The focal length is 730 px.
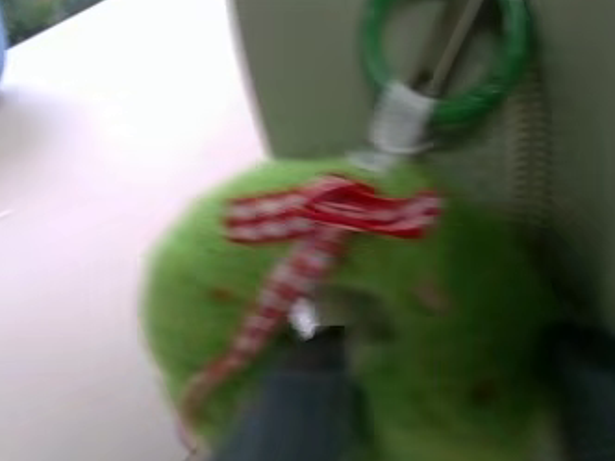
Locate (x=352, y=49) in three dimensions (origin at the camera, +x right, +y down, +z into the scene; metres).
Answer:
(0.006, -0.025, 0.101)

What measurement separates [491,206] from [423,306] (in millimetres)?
17

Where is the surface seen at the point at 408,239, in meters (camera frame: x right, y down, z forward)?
(0.014, 0.001, 0.097)

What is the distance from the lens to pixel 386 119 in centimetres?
10.2

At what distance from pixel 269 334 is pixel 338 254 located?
1.7 centimetres

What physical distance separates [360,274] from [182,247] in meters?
0.033

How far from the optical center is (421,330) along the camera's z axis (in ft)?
0.317

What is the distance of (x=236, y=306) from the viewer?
11.1cm

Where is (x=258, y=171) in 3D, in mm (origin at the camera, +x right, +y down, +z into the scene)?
(-7, -9, 111)

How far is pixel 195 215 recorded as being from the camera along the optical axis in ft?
0.380

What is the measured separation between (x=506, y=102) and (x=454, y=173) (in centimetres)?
1.2

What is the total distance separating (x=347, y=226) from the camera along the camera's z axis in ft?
0.321

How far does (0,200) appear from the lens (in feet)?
1.263

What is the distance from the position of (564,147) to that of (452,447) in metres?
0.044

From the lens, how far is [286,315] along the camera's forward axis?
0.347 feet

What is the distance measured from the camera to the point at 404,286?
0.097 meters

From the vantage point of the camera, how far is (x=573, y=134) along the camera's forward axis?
8.8 centimetres
